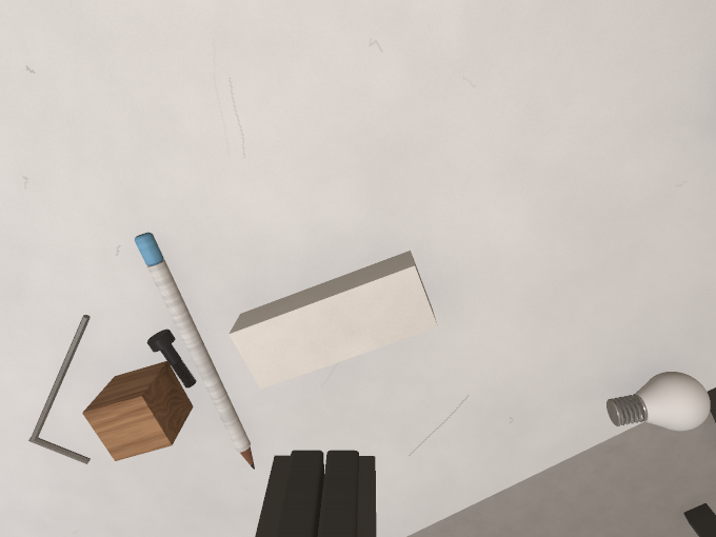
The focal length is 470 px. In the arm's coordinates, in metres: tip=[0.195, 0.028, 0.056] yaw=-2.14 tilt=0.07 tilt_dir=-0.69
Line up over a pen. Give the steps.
Pen: pixel (194, 342)
Spot straight below the gripper: (341, 328)
Error right in the image ≈ -0.070 m
Error up in the image ≈ -0.016 m
Image right, in the arm's axes = (cos(yaw), sin(yaw)) = (cos(-2.14), sin(-2.14)) = (-0.539, -0.842)
Image up, in the arm's axes = (-sin(yaw), cos(yaw)) = (0.842, -0.539)
Move = error right × image right + error up × image up = -0.070 × (-0.539, -0.842) + (-0.016) × (0.842, -0.539) = (0.024, 0.068) m
Goal = tip + move = (0.195, 0.028) + (0.024, 0.068) = (0.219, 0.096) m
Length of the move = √(0.024² + 0.068²) = 0.072 m
Lined up already (within 0.02 m)? 0.072 ≥ 0.02, so no
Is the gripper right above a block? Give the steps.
Block: pixel (334, 321)
Spot straight below the gripper: (341, 328)
Error right in the image ≈ -0.003 m
Error up in the image ≈ 0.003 m
Image right, in the arm's axes = (cos(yaw), sin(yaw)) = (cos(-2.14), sin(-2.14)) = (-0.539, -0.842)
Image up, in the arm's axes = (-sin(yaw), cos(yaw)) = (0.842, -0.539)
Move = error right × image right + error up × image up = -0.003 × (-0.539, -0.842) + 0.003 × (0.842, -0.539) = (0.004, 0.001) m
Goal = tip + move = (0.195, 0.028) + (0.004, 0.001) = (0.199, 0.029) m
Length of the move = √(0.004² + 0.001²) = 0.004 m
Lined up (within 0.02 m)? 0.004 < 0.02, so yes
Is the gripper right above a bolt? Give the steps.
Bolt: pixel (172, 356)
Spot straight below the gripper: (341, 328)
Error right in the image ≈ -0.081 m
Error up in the image ≈ -0.023 m
Image right, in the arm's axes = (cos(yaw), sin(yaw)) = (cos(-2.14), sin(-2.14)) = (-0.539, -0.842)
Image up, in the arm's axes = (-sin(yaw), cos(yaw)) = (0.842, -0.539)
Move = error right × image right + error up × image up = -0.081 × (-0.539, -0.842) + (-0.023) × (0.842, -0.539) = (0.024, 0.081) m
Goal = tip + move = (0.195, 0.028) + (0.024, 0.081) = (0.219, 0.109) m
Length of the move = √(0.024² + 0.081²) = 0.084 m
Lined up (within 0.02 m)? 0.084 ≥ 0.02, so no
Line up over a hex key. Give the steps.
Hex key: pixel (54, 395)
Spot straight below the gripper: (341, 328)
Error right in the image ≈ -0.146 m
Error up in the image ≈ -0.051 m
Image right, in the arm's axes = (cos(yaw), sin(yaw)) = (cos(-2.14), sin(-2.14)) = (-0.539, -0.842)
Image up, in the arm's axes = (-sin(yaw), cos(yaw)) = (0.842, -0.539)
Move = error right × image right + error up × image up = -0.146 × (-0.539, -0.842) + (-0.051) × (0.842, -0.539) = (0.036, 0.150) m
Goal = tip + move = (0.195, 0.028) + (0.036, 0.150) = (0.231, 0.178) m
Length of the move = √(0.036² + 0.150²) = 0.154 m
Lined up already (within 0.02 m)? 0.154 ≥ 0.02, so no
